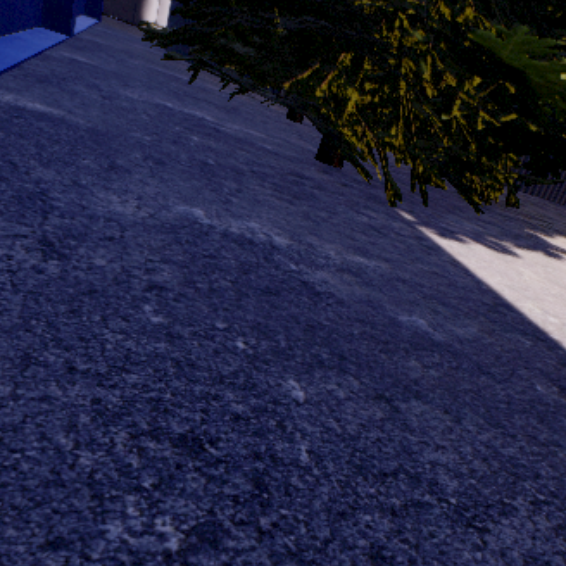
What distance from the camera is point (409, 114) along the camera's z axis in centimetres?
668

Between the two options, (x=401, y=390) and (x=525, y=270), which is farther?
(x=525, y=270)

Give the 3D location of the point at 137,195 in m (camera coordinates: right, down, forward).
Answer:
(-0.91, -0.53, 3.75)

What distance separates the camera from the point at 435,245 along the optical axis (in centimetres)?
505

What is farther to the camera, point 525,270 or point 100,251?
point 525,270

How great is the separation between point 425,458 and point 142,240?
189 centimetres

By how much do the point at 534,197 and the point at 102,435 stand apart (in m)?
13.7

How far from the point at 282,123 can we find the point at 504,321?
7550mm

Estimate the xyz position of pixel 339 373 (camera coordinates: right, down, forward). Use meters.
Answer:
(0.24, 0.39, 2.28)

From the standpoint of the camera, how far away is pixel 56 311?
7.02 ft

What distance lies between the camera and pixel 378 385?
2.28 meters

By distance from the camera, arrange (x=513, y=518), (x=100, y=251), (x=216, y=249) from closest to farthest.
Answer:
1. (x=513, y=518)
2. (x=100, y=251)
3. (x=216, y=249)

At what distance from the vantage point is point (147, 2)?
27377 mm

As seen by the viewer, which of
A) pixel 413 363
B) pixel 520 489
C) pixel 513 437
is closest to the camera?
pixel 520 489

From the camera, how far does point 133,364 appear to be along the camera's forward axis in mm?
1946

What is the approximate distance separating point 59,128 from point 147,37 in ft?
27.2

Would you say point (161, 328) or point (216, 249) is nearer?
point (161, 328)

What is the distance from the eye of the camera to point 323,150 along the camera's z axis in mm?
7530

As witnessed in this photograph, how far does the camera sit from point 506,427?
2.24 meters

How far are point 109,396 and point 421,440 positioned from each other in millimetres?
1098

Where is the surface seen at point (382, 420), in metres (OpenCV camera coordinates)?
(0.38, 0.53, 2.03)

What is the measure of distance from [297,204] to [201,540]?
381cm

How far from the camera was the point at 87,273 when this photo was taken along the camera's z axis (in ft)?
8.21
